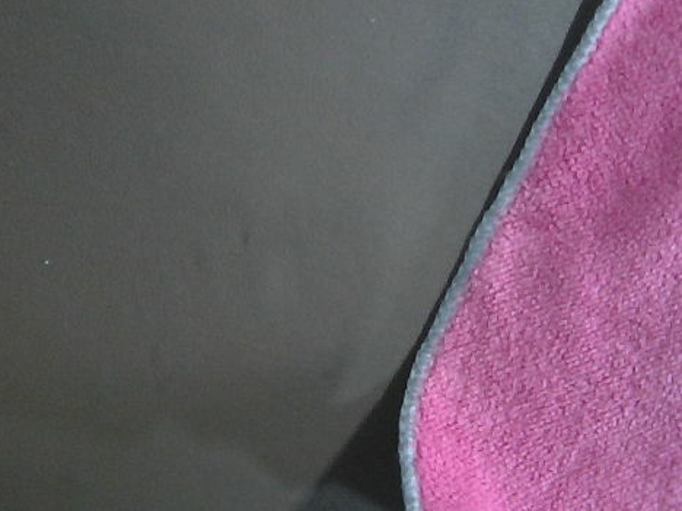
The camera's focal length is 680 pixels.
[request] What's the z-distance of pixel column 303, row 434 from the camera? Report lengths in meters. Tell me briefly.
[reply] It's roughly 0.193 m from the lens.
[request] What depth does the camera see pixel column 181, row 192 at? Report lengths in meters. Tell me briefly.
[reply] 0.184 m or so.
[request] Which one is farther, camera-wise: pixel column 592, row 473 or pixel column 53, row 136? Tell me briefly.
[reply] My answer is pixel column 592, row 473.
[request] How far is pixel column 158, row 160 from where the picture was taken? Report lengths in meters. Tell me briefly.
[reply] It's roughly 0.182 m from the lens.
